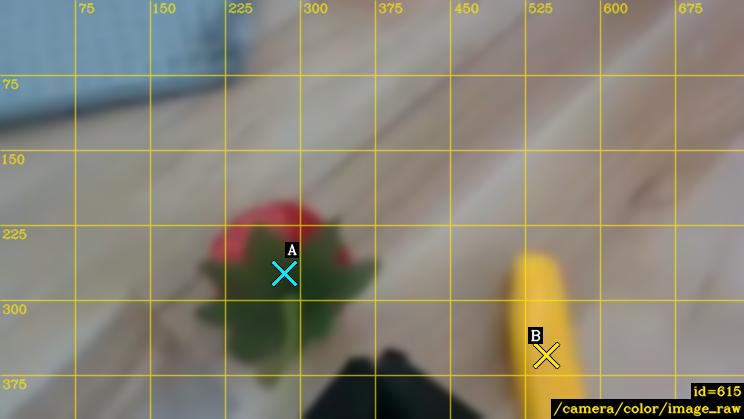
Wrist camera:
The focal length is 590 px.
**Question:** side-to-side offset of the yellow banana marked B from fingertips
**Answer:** Best guess: 42 mm to the right.

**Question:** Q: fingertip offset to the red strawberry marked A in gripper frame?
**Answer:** Move 17 mm to the left, 15 mm up and 16 mm forward.

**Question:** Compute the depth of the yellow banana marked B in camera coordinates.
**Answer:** About 133 mm.

